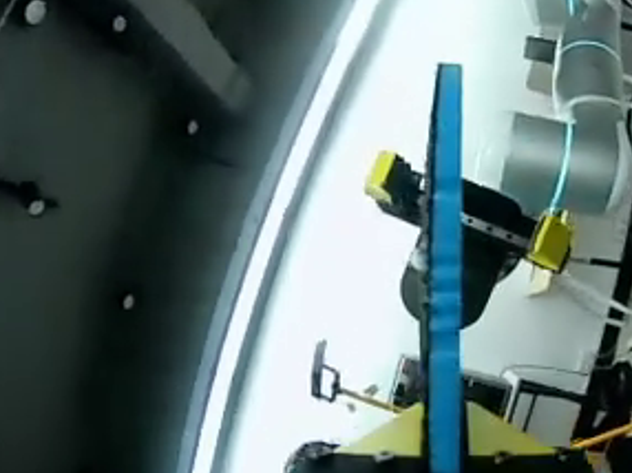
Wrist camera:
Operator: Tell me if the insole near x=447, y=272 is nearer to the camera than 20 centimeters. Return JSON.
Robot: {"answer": true}
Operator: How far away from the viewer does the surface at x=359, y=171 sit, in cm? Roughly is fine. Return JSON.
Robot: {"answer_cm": 335}
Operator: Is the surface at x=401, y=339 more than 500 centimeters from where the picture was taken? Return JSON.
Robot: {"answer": false}
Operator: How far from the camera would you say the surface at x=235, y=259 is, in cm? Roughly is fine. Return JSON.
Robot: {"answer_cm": 307}
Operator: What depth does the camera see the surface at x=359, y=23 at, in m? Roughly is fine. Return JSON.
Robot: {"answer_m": 3.29}
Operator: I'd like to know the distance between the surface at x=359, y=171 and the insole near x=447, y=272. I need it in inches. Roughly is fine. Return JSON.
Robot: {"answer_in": 130}
